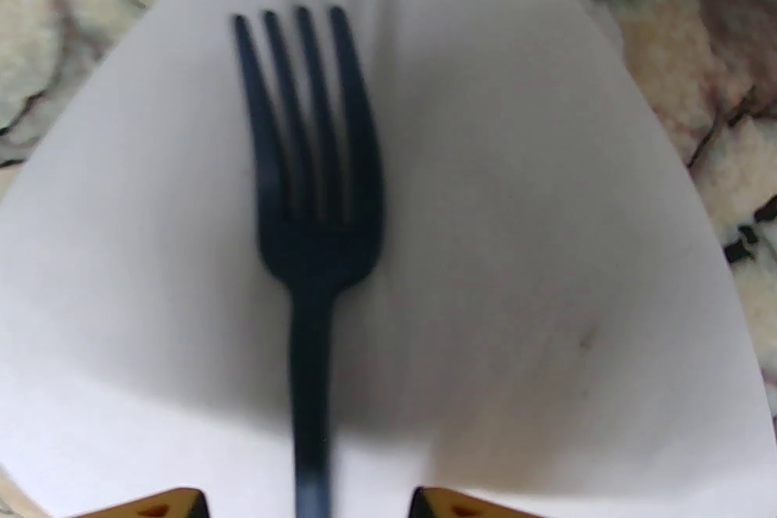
To center the fork on the tool axis, the gripper moves 1 mm to the left and 44 mm up.
The fork sits 90 mm from the camera.
